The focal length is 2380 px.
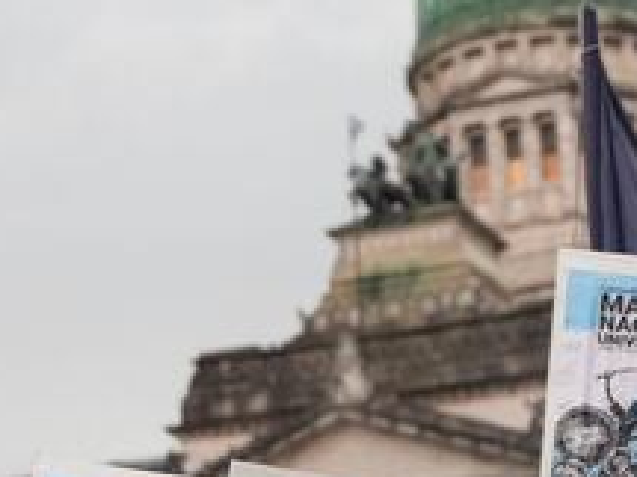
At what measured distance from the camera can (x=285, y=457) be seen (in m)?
51.4

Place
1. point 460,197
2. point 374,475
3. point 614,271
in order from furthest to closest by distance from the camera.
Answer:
1. point 460,197
2. point 374,475
3. point 614,271

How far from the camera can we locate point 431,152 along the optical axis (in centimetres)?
6104

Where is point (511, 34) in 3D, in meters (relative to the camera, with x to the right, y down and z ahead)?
(5.24, -5.57, 64.54)

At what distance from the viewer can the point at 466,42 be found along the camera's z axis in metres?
65.6

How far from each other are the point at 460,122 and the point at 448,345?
14.7m

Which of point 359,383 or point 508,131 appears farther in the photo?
point 508,131

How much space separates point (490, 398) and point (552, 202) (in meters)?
14.0

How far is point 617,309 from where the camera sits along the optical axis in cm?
633

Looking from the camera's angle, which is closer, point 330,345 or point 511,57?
point 330,345

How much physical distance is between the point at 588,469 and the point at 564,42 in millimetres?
58272

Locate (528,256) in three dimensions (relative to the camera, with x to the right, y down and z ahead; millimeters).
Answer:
(5565, 470, 62698)

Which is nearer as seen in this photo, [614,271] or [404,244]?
[614,271]

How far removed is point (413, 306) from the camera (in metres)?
54.6

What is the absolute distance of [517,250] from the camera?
63.2 m

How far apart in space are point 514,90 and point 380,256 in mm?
9600

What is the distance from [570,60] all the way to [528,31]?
1449 millimetres

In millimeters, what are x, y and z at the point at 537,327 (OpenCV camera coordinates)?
(4688, 1901, 50655)

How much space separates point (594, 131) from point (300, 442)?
41898 millimetres

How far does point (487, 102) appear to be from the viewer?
65.4 meters

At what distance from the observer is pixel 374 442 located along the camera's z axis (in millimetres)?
50479

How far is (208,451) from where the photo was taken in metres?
53.5

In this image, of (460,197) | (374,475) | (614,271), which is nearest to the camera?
(614,271)
